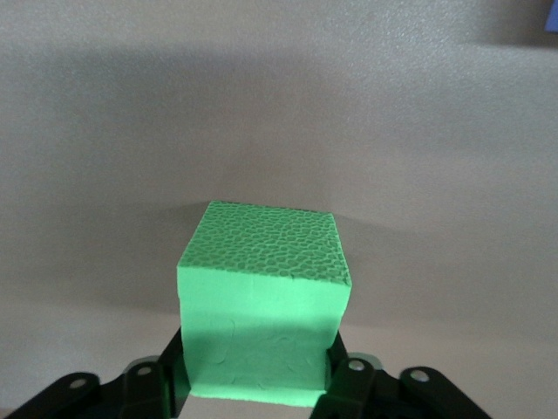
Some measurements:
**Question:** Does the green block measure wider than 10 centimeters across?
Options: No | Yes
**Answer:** No

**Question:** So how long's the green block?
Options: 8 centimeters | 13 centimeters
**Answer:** 8 centimeters

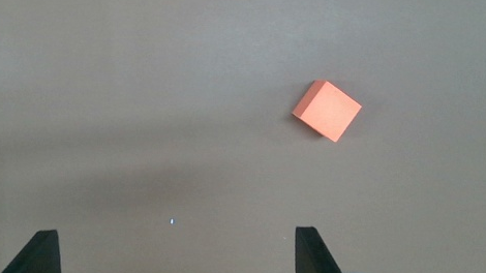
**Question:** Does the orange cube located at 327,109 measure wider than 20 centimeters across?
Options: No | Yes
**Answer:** No

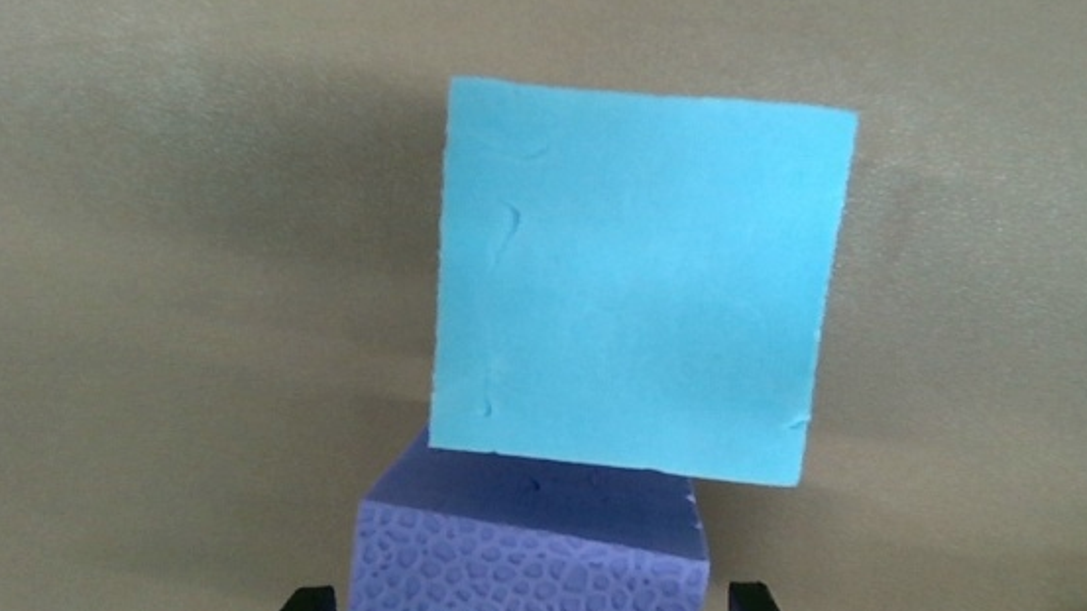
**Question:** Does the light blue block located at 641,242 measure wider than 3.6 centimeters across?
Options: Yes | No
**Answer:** Yes

